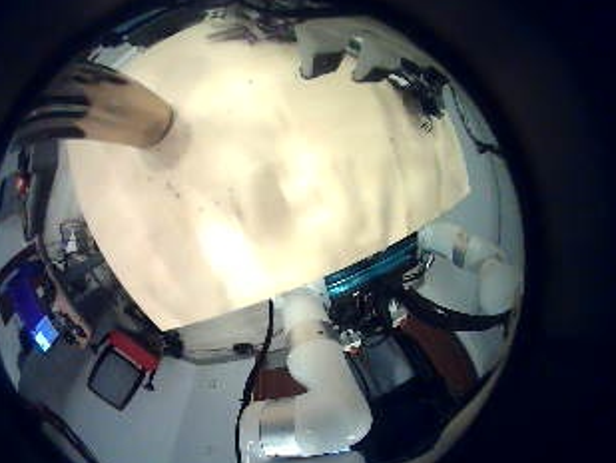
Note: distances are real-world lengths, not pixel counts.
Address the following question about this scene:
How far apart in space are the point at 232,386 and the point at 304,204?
1748mm

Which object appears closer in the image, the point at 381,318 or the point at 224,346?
the point at 381,318

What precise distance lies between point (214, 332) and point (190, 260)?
1.307 m

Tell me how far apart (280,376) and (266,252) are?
58.87 inches

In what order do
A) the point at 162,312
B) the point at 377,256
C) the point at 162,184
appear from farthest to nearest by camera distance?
the point at 377,256
the point at 162,312
the point at 162,184

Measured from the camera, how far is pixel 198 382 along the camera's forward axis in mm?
750

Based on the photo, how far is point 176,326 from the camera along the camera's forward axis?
0.779 feet

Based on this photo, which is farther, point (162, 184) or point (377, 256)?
point (377, 256)

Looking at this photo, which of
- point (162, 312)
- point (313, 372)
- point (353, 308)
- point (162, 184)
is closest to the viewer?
point (313, 372)

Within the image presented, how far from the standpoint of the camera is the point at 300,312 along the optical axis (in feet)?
0.882

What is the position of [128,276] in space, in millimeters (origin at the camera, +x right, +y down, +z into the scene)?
(-414, 90, 167)

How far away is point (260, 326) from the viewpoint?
3.610 ft

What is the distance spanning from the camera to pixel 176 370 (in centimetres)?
76.5

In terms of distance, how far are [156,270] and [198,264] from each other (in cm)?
11.1

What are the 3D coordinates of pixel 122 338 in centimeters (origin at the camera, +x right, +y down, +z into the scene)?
(-137.7, 81.6, 32.5)

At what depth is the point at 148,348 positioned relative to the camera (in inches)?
19.58

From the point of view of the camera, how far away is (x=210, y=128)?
0.188 m

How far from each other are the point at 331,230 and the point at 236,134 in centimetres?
23.6

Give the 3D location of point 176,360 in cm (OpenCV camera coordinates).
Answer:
(-150.5, 161.8, 89.2)

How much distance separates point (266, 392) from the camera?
808 millimetres

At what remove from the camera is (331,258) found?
314 mm

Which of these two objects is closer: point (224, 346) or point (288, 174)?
point (288, 174)

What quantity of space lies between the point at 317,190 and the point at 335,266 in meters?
0.157
